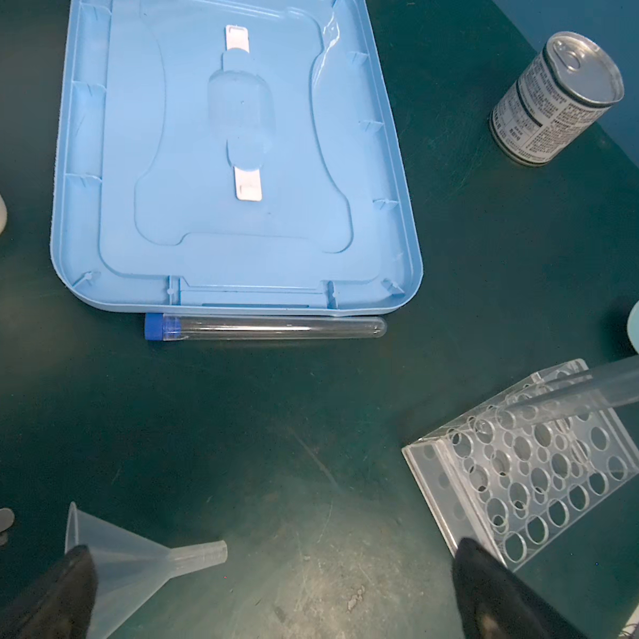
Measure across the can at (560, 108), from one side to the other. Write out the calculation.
Physical span ≈ 7.4 cm
Edge pixels: (525, 68), (581, 132)
Apparent span = √((581 − 525)² + (132 − 68)²) = 85 px
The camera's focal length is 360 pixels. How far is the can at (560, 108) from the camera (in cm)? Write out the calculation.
Distance = focal length × physical span ÷ apparent span = 360 × 7.4 ÷ 85 = 31.3 cm
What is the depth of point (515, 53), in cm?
39.2
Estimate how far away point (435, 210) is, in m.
0.30
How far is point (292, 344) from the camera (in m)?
0.24
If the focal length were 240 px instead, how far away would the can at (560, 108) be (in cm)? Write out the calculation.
Distance = focal length × physical span ÷ apparent span = 240 × 7.4 ÷ 85 = 20.9 cm
